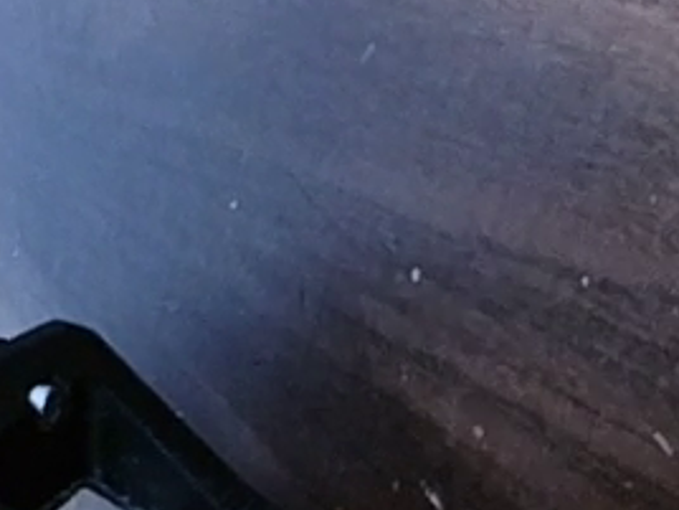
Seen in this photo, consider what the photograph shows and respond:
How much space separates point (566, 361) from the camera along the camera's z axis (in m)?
0.097

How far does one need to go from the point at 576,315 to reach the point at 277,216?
0.194 ft

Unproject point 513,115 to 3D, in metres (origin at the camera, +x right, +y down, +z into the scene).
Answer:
(0.021, -0.017, 0.104)

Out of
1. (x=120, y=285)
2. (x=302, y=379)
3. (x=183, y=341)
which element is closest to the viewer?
(x=302, y=379)

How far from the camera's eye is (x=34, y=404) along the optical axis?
0.120 metres

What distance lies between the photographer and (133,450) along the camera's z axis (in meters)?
0.124

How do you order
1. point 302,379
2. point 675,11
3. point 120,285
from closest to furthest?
point 675,11 < point 302,379 < point 120,285

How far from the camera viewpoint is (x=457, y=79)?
11.1 centimetres

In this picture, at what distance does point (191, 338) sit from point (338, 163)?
0.051 meters

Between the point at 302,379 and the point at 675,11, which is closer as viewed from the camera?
the point at 675,11

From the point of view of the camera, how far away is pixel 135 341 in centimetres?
17.8

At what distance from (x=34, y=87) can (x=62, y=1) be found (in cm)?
2.8

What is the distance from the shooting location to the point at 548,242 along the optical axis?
3.93 inches

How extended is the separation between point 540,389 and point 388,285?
29mm

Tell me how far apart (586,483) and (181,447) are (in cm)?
5.8

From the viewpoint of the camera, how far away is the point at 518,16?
10.3 centimetres

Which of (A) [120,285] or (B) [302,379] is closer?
(B) [302,379]

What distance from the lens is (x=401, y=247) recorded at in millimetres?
119

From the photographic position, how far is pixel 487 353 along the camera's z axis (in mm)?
107

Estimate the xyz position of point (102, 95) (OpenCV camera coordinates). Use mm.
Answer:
(-55, -38, 195)

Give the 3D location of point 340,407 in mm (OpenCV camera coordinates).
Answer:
(0, 23, 127)

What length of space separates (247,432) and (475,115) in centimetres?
7.0
